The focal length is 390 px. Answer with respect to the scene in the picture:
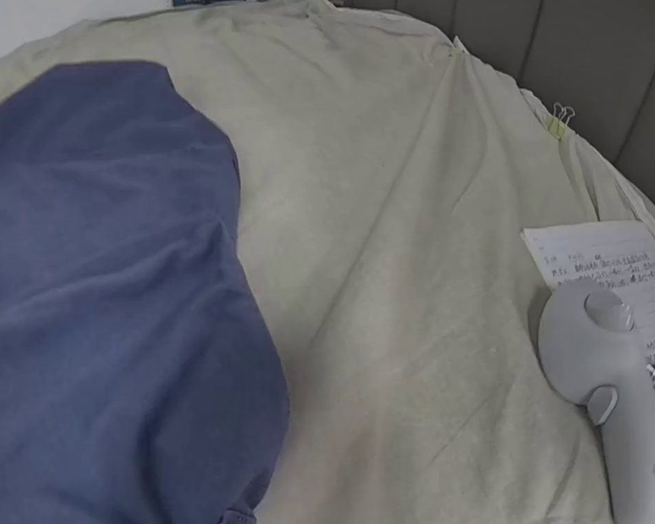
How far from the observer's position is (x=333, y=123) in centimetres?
31.8

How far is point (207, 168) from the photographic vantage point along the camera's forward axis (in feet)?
0.82

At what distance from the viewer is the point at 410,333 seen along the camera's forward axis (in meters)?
0.19

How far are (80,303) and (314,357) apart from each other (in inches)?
4.48

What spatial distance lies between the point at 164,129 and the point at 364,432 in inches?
9.75

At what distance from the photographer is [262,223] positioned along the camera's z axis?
0.23 m

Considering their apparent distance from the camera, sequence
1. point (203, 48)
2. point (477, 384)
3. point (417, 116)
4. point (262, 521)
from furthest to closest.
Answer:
point (203, 48)
point (417, 116)
point (477, 384)
point (262, 521)

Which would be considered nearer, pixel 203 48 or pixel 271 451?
pixel 271 451

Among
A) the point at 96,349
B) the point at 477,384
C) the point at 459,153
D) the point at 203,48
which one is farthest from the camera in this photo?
the point at 203,48

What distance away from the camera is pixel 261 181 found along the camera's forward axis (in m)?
0.25

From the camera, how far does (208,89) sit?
35.4cm

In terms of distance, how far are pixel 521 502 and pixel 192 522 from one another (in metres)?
0.14

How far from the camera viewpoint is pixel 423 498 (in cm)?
14.1

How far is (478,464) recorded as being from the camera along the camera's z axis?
6.09 inches

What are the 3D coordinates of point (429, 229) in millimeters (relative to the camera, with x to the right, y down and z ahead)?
(63, -21, 244)

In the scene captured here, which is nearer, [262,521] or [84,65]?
[262,521]

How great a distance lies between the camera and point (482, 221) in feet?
0.86

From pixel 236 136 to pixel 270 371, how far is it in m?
0.20

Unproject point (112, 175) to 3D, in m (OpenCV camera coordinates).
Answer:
(-0.134, -0.063, 0.230)

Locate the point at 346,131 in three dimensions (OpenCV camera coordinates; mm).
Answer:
(19, -104, 312)

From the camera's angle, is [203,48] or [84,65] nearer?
[84,65]

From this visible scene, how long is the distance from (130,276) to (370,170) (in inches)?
6.93

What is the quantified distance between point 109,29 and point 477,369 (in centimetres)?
83.1
